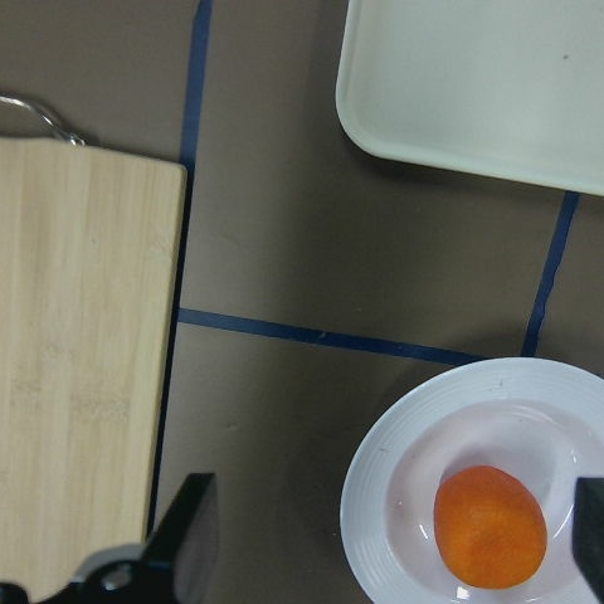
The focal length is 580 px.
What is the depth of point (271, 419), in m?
0.43
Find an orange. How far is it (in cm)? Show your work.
Location: (488, 519)
Edge pixels: (434, 527), (545, 527)
Span in the image = 545 − 434 = 111 px
Actual span ≈ 7.3 cm
Depth = focal length × actual span ÷ span in the image = 580 × 7.3 ÷ 111 = 38.1 cm
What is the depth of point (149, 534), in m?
0.44
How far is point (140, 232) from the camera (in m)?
0.39
